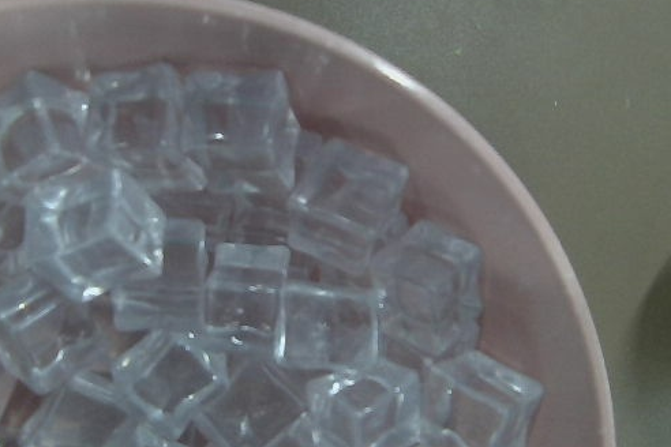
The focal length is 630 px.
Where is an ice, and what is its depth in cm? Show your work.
Location: (92, 224)
Opposite edges: (25, 256), (156, 206)
Size in pixels = √((156 - 25)² + (256 - 206)²) = 140 px
Real size ≈ 3.2 cm
Depth = focal length × real size / size in pixels = 630 × 3.2 / 140 = 14.4 cm
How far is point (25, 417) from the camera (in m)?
0.17
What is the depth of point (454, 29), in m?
0.24
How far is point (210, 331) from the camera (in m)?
0.16
